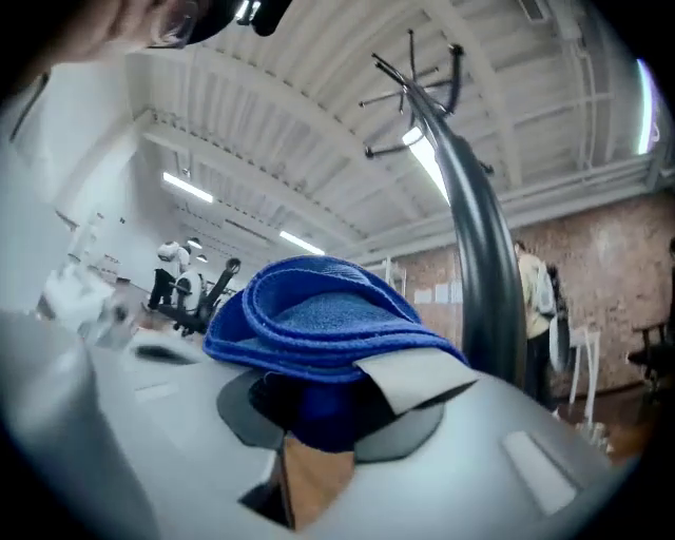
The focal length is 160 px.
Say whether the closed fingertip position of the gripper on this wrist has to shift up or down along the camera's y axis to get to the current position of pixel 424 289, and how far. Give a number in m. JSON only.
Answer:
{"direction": "down", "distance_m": 0.321}

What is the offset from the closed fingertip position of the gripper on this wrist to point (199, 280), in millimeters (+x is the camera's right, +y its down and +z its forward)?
(-1216, 75, 1071)

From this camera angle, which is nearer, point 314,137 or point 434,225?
point 314,137

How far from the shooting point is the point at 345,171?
7.003ft

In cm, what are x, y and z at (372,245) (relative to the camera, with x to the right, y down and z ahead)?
(76.0, -42.6, 322.0)

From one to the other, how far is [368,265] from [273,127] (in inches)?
119.98

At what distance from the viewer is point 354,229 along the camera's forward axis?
3477mm

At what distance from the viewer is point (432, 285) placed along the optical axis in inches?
87.63

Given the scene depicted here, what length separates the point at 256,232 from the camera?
12.769 ft

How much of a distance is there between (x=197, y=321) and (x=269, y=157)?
235.1cm

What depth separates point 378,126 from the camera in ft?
4.686

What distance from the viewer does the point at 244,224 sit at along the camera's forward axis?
370.8 cm

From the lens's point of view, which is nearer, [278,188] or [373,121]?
[373,121]

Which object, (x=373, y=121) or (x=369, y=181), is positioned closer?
(x=373, y=121)

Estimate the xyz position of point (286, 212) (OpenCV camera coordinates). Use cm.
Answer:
(-109.6, -118.0, 334.6)

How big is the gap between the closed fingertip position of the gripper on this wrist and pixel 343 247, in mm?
3826

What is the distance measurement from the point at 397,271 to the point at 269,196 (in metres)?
2.484

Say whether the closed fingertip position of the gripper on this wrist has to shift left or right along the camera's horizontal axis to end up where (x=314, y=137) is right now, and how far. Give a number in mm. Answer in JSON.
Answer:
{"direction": "left", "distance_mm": 261}

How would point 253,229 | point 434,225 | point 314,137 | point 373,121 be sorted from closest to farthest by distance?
point 373,121
point 314,137
point 434,225
point 253,229

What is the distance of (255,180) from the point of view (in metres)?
2.254

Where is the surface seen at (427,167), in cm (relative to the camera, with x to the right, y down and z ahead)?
(88.7, -95.5, 127.3)

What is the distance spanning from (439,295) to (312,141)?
9.091 ft

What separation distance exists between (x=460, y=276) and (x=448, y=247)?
608 millimetres

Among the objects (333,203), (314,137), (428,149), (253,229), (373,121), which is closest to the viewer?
(428,149)

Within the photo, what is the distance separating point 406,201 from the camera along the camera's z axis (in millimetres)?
2193

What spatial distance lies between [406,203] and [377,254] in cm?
141.7

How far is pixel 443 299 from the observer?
2.017 meters
